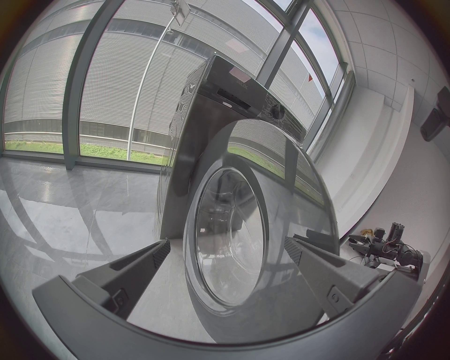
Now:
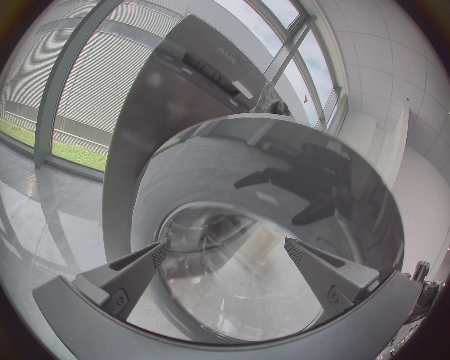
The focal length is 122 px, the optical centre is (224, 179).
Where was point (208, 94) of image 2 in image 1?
[232, 111]
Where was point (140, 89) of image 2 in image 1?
[196, 113]
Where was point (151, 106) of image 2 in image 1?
[203, 121]
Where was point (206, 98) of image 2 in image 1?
[232, 113]
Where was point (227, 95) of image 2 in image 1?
[243, 109]
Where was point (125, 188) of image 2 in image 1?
[187, 168]
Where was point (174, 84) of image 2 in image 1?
[214, 108]
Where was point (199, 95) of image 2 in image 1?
[228, 112]
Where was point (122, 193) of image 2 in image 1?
[184, 172]
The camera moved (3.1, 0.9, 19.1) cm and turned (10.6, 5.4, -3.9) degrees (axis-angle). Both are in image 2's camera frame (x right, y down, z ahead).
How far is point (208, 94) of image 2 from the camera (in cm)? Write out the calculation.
In image 1: (232, 111)
Lens distortion: too large to triangulate
Depth by eye ~ 19.0 cm
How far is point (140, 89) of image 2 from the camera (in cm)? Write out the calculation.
In image 1: (196, 113)
Lens distortion: too large to triangulate
Depth by eye ~ 13.9 cm
